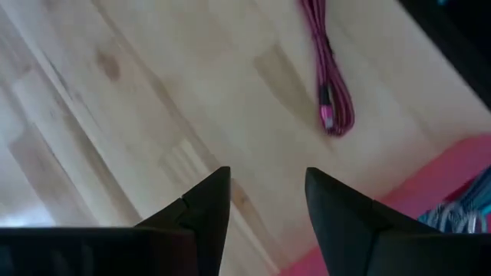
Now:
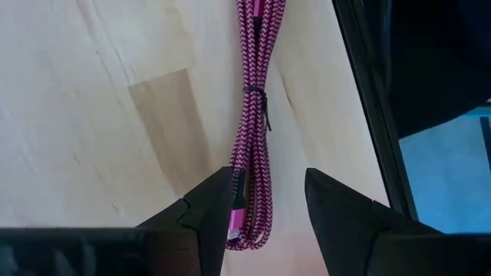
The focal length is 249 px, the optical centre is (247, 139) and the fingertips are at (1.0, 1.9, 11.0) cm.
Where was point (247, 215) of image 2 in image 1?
[336, 110]
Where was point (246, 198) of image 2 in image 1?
[332, 100]
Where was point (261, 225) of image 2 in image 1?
[348, 118]
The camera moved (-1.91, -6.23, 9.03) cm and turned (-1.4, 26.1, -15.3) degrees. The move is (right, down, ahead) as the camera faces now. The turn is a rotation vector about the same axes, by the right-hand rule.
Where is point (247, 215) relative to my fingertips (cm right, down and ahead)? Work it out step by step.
Match in image 1: (336, 110)
Lens distortion: small
Corrected for the turn = (336, 110) rotated by (1.4, -26.1, 15.3) degrees = (225, 114)
Shift in y = 114 - 215 = -101 px
Pixels from centre = 114 - 139 = -25 px
Depth = (focal length · move down - pixels from centre · move ahead) / shift = (249 · (-6.23) - (-25) · 9.03) / (-101) = (-1551.27 - (-225.75)) / (-101) = -1325.52 / (-101) = 13.1 cm
Right of the camera = (x - centre x) · depth / focal length = (247 - 247) · 13.1 / 249 = 0.0 cm
Down from the camera = (y - centre y) · depth / focal length = (215 - 139) · 13.1 / 249 = 4.0 cm
Offset = (right, down, depth) - fingertips = (0.0, 4.0, 13.1) - (1.0, 1.9, 11.0) = (-1.0, 2.1, 2.1) cm
Between the fingers? no
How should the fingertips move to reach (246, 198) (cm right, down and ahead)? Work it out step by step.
Match in image 1: (332, 100)
Lens distortion: small
Corrected for the turn = (332, 100) rotated by (1.4, -26.1, 15.3) degrees = (224, 104)
Shift in y = 104 - 198 = -94 px
Pixels from centre = 104 - 139 = -35 px
Depth = (focal length · move down - pixels from centre · move ahead) / shift = (249 · (-6.23) - (-35) · 9.03) / (-94) = (-1551.27 - (-316.05)) / (-94) = -1235.22 / (-94) = 13.1 cm
Right of the camera = (x - centre x) · depth / focal length = (246 - 247) · 13.1 / 249 = -0.1 cm
Down from the camera = (y - centre y) · depth / focal length = (198 - 139) · 13.1 / 249 = 3.1 cm
Offset = (right, down, depth) - fingertips = (-0.1, 3.1, 13.1) - (1.0, 1.9, 11.0) = (-1.1, 1.2, 2.1) cm
Between the fingers? no
